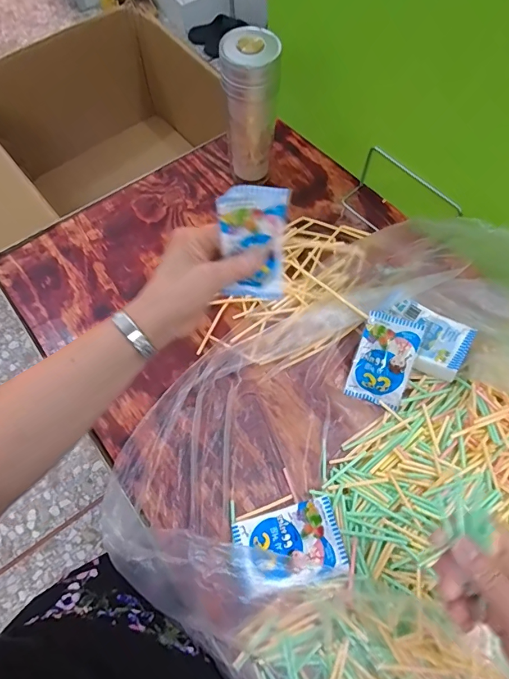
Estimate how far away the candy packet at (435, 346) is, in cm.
49.1
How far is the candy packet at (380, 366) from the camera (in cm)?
48.6
